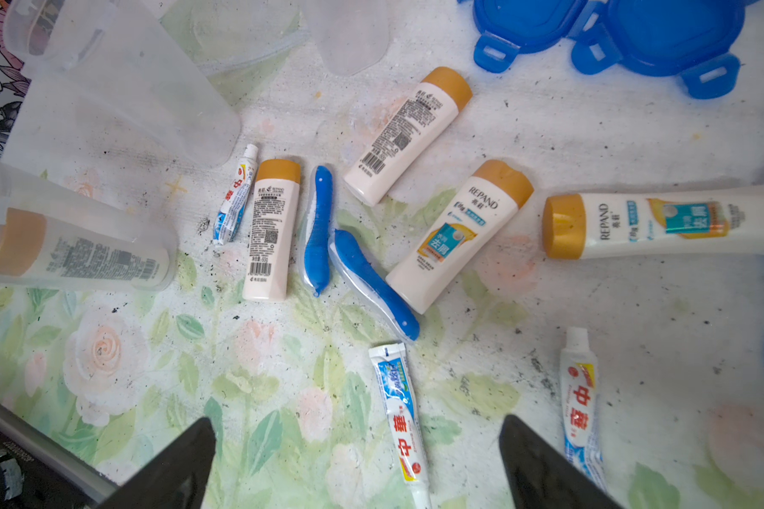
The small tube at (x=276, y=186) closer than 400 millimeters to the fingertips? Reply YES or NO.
YES
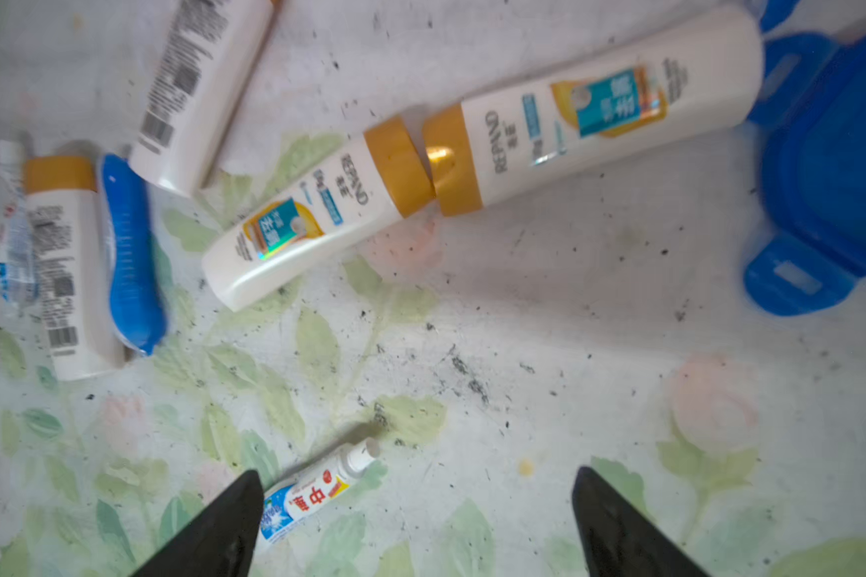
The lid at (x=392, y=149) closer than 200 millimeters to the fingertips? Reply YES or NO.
YES
